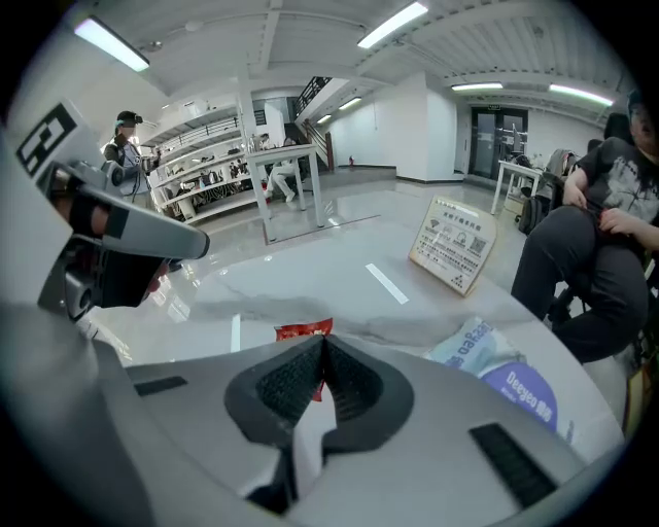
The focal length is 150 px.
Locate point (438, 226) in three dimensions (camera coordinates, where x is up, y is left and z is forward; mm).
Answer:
(52, -172, 208)

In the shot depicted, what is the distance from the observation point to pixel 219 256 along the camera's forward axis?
1315mm

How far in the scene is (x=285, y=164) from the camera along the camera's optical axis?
90.75 inches

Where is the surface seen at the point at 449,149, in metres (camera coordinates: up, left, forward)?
(2.940, -3.239, 2.948)

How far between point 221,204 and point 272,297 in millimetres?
3385

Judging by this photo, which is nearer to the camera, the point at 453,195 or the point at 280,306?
the point at 280,306

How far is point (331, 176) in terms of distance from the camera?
11.225ft

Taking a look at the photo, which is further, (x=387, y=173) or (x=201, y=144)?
(x=387, y=173)

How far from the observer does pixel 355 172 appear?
357.6 cm

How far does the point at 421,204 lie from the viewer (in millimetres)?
1912

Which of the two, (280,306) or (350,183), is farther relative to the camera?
(350,183)

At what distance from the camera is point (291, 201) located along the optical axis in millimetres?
2680

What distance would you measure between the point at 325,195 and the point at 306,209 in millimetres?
925

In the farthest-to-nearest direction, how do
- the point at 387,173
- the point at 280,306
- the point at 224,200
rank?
the point at 387,173, the point at 224,200, the point at 280,306

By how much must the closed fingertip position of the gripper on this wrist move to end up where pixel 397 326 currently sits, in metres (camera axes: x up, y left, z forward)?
(-0.027, -0.091, 0.060)

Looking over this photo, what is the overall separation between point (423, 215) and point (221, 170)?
3142mm

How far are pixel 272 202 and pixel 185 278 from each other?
7.295 feet

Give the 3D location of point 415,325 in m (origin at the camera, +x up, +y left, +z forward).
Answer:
(-0.079, -0.105, 0.162)

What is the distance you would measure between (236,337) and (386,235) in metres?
0.348

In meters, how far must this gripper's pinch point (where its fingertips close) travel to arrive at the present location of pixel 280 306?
0.124

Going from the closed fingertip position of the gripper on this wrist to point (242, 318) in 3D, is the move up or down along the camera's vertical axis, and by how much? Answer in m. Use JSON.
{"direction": "down", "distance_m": 0.032}

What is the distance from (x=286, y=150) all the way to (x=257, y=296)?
1.252 m

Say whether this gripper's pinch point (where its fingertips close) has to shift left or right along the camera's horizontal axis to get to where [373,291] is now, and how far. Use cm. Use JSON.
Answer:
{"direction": "right", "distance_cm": 7.3}

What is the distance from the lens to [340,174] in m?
3.466

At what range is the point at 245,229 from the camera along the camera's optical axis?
1813 millimetres

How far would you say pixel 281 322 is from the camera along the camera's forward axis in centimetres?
19.1

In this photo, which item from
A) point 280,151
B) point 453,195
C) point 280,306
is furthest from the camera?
point 453,195
